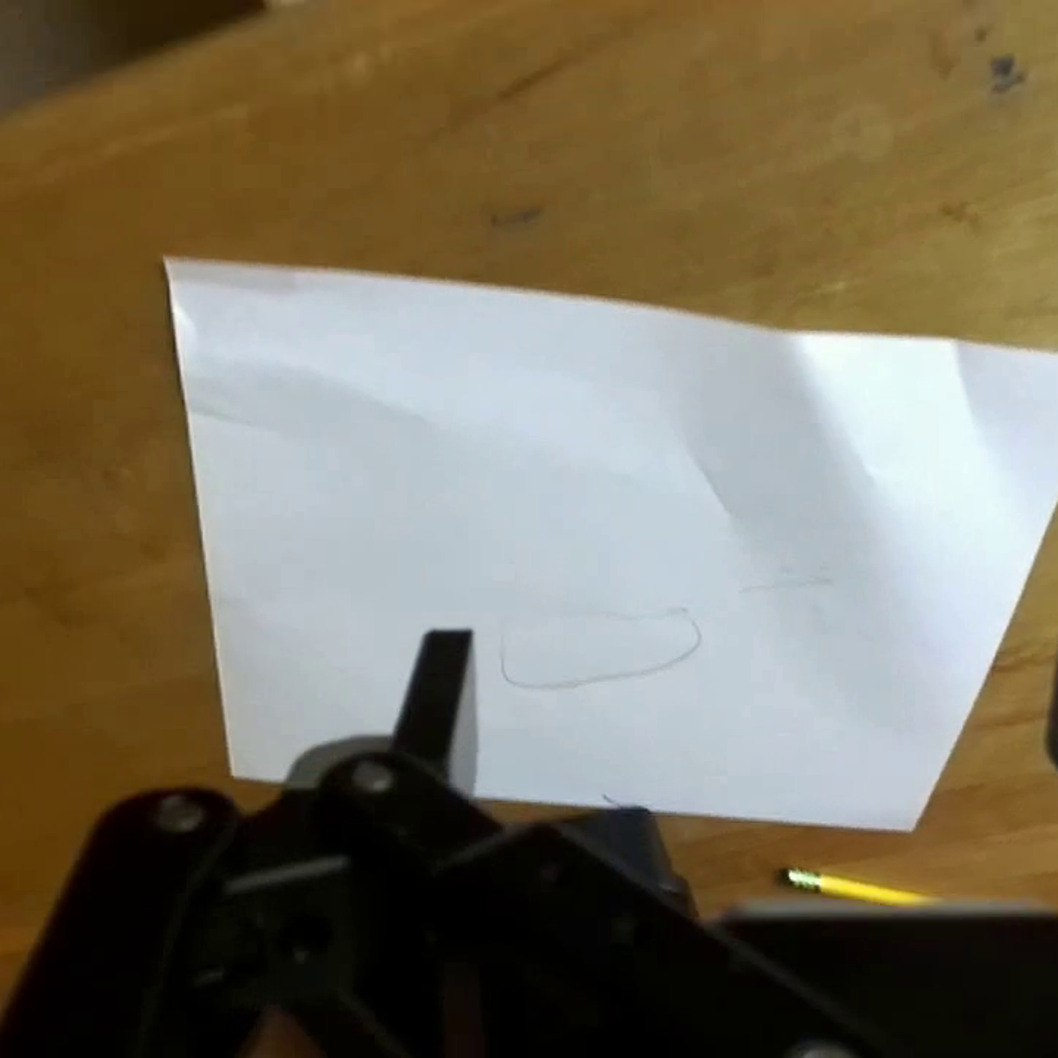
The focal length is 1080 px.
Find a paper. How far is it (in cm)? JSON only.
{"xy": [716, 509], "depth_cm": 35.1}
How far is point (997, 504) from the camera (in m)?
0.347
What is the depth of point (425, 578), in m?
0.373
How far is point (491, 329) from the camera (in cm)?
31.6
